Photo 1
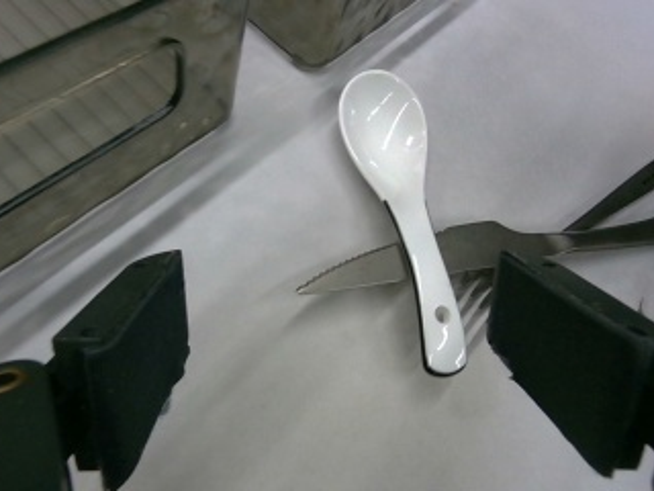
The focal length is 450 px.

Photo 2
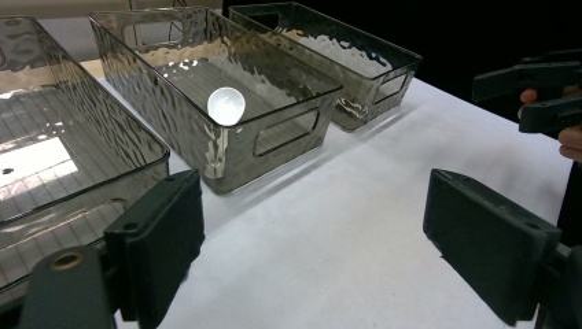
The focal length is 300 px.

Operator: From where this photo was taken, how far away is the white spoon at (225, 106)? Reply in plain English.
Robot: Depth: 34.4cm.
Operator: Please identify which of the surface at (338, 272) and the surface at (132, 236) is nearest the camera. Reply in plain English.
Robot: The surface at (132, 236), I think.
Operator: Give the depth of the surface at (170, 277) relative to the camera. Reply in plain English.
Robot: Somewhere near 6.6cm.
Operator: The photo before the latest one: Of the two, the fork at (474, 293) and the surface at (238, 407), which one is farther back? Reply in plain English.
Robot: The fork at (474, 293) is farther.
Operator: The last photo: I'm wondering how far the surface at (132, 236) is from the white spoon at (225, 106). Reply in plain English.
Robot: About 30.4cm.
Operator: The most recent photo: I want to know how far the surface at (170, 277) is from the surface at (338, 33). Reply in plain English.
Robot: Around 51.7cm.
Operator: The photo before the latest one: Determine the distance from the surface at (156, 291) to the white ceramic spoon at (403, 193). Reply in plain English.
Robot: Looks like 12.7cm.
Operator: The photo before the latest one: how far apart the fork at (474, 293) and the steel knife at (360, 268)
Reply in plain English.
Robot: Straight line: 5.8cm.
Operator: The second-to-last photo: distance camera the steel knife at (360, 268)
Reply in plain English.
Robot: The camera is 16.5cm from the steel knife at (360, 268).
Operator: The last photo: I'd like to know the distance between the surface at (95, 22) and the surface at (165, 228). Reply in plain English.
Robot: Close to 36.5cm.
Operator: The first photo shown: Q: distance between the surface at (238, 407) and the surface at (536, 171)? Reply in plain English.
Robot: The distance is about 18.8cm.
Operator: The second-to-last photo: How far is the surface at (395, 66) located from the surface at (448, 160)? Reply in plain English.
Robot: My estimate is 6.1cm.
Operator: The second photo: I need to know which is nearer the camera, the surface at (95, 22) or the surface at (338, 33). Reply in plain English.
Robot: That would be the surface at (95, 22).
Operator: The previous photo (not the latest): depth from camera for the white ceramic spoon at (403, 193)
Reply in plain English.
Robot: About 18.6cm from the camera.
